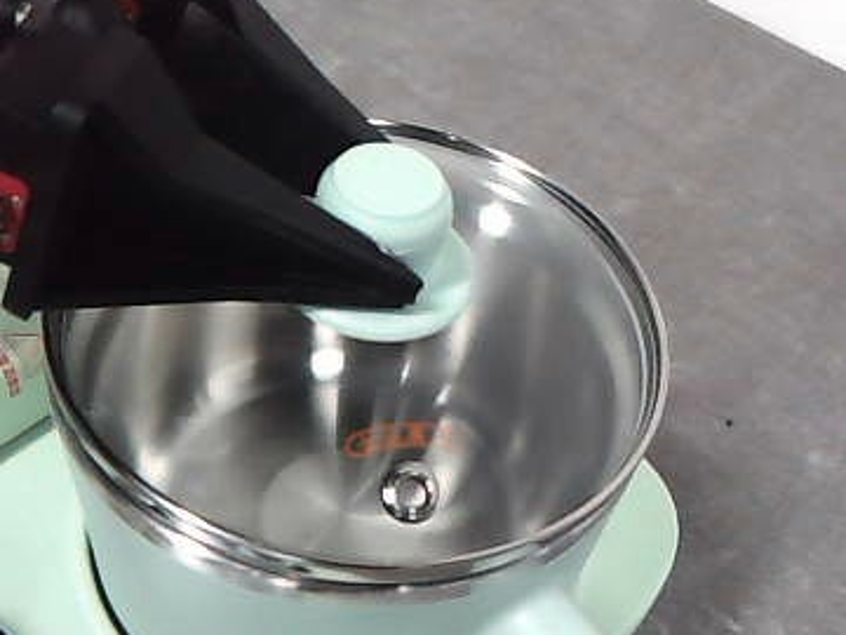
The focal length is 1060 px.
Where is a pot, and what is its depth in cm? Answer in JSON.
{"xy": [344, 499], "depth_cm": 34.4}
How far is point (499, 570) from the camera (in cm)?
23.9
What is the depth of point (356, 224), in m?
0.238
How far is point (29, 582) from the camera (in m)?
0.313
